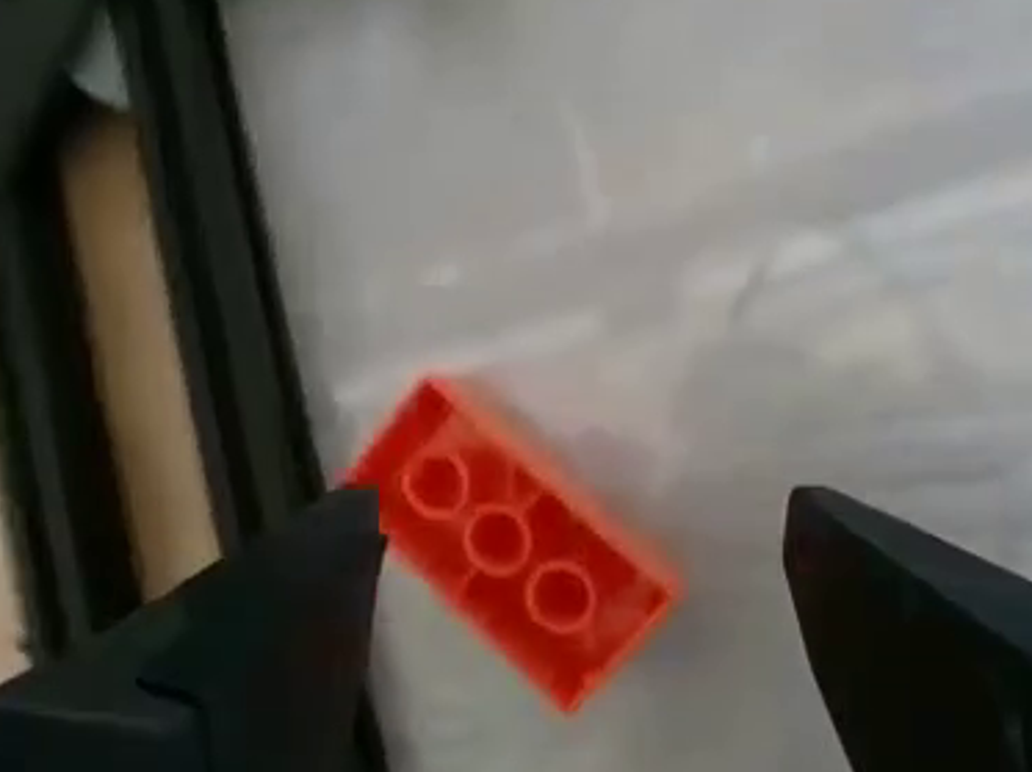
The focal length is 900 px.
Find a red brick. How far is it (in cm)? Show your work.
Location: (510, 543)
Opposite edges: (385, 425), (630, 653)
Size in pixels = sqrt((630 - 385)^2 + (653 - 425)^2) = 335 px
Real size: about 6.4 cm
Distance = focal length * real size / size in pixels = 900 * 6.4 / 335 = 17.2 cm
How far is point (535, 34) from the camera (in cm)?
20.2
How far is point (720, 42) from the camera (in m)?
0.19
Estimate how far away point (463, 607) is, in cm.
17.2
